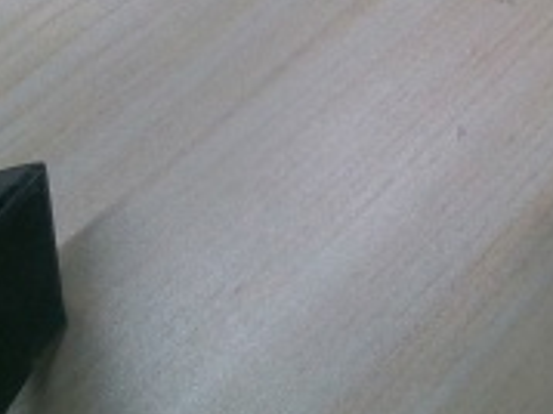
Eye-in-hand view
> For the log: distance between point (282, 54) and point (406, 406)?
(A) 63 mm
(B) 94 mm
(A)
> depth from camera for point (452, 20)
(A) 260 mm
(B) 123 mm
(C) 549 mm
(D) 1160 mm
(B)
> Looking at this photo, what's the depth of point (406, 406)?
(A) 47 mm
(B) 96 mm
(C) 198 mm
(B)
